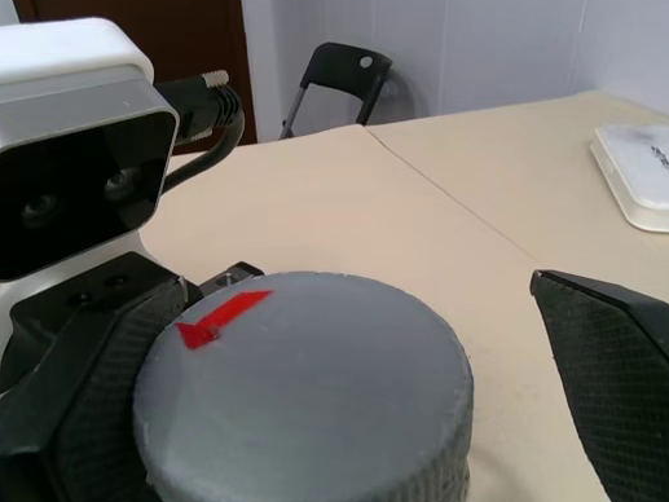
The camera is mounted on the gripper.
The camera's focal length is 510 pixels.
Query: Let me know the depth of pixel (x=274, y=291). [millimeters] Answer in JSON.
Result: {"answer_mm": 85}
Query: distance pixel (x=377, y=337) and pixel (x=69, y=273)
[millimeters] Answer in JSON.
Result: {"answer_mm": 89}
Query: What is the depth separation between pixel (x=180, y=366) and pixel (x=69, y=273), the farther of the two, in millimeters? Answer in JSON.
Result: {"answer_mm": 51}
